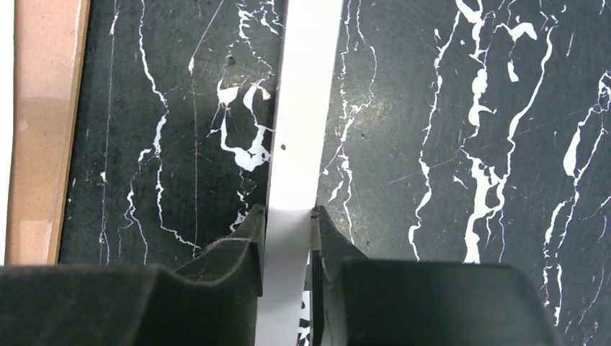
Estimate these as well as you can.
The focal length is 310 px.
depth check: the spot at pixel (148, 318) beyond the spot at pixel (511, 95)?
Answer:
No
depth check: the spot at pixel (547, 153) beyond the spot at pixel (226, 132)?
Answer:
Yes
Are the camera and the spot at pixel (47, 250) more than 0.059m apart?
Answer:
Yes
How distant is the spot at pixel (130, 159) from the spot at pixel (148, 318)? Tell me briefly.
Answer:
Approximately 0.116m.
Say the depth of the spot at pixel (391, 155). Tell me briefly.
Answer:
Its depth is about 0.160m.
Estimate the distance between the camera and the spot at pixel (130, 159). Tell me briefly.
Answer:
Its depth is about 0.139m.
